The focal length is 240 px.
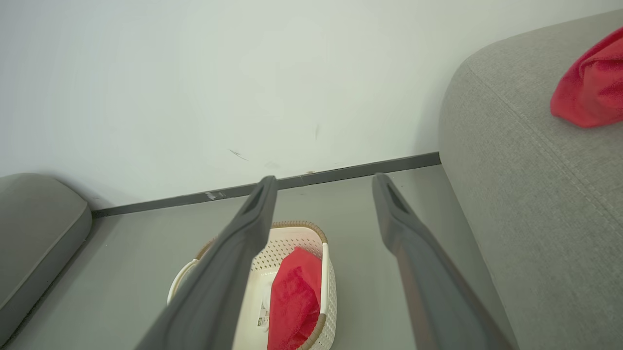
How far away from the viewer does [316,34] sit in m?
0.452

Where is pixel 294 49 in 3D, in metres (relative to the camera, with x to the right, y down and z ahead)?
(-0.036, -0.242, 0.475)

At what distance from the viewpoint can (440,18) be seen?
41.1 cm

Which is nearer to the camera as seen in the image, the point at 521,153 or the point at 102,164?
the point at 521,153

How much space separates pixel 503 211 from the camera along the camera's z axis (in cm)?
26.8

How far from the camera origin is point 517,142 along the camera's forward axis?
25.2 cm

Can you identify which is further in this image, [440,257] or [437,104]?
[437,104]

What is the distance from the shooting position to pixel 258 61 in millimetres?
500

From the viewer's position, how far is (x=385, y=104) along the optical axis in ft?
1.763

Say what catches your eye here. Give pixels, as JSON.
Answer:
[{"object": "grey cushion", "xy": [34, 228]}]

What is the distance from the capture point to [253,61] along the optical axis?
49.9 cm

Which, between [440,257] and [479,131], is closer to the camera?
[440,257]

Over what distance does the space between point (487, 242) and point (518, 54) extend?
0.836 feet

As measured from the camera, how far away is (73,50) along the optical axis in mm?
516

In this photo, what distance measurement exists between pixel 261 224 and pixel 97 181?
108.5 centimetres

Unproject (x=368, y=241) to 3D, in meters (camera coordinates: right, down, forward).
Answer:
(0.127, 0.160, 0.553)

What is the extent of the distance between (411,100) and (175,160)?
679mm

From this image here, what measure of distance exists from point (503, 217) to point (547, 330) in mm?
113
